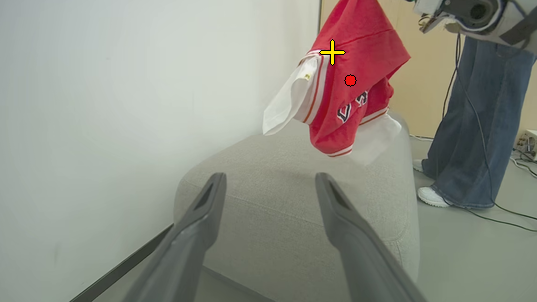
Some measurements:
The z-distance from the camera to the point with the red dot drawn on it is 29 centimetres.
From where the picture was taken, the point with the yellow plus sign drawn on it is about 28 centimetres away.
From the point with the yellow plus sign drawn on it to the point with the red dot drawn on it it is 4 centimetres.
